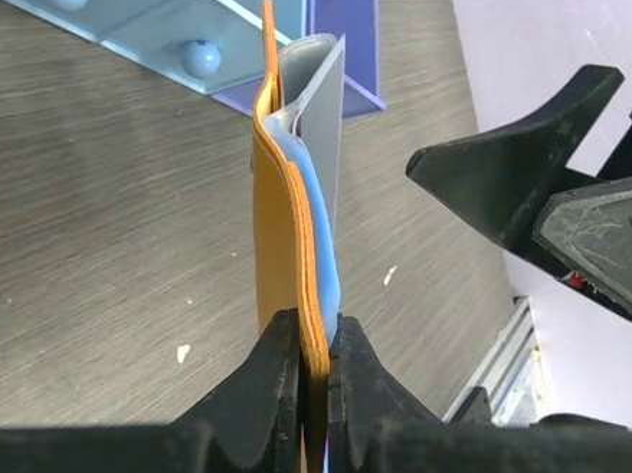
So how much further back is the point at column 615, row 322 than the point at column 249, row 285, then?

0.377 meters

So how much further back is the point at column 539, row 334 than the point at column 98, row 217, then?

0.514 meters

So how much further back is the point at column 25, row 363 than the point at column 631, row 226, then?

0.053 meters

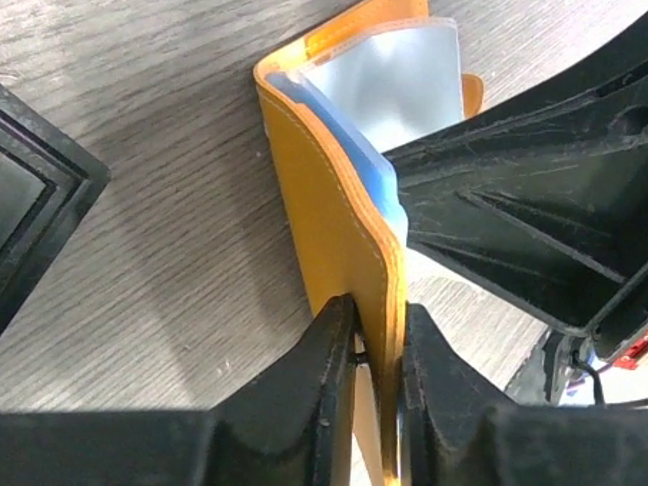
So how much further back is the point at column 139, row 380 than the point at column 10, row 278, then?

0.057 meters

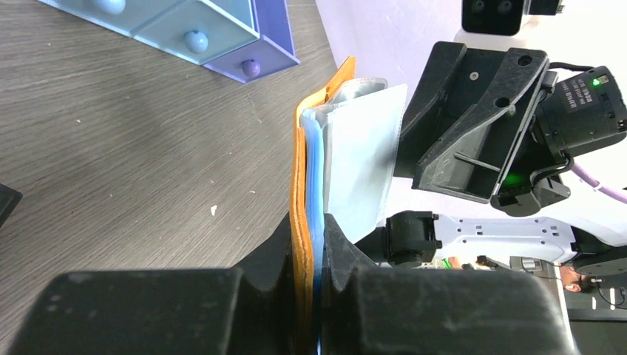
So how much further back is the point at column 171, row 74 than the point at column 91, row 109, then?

0.069 meters

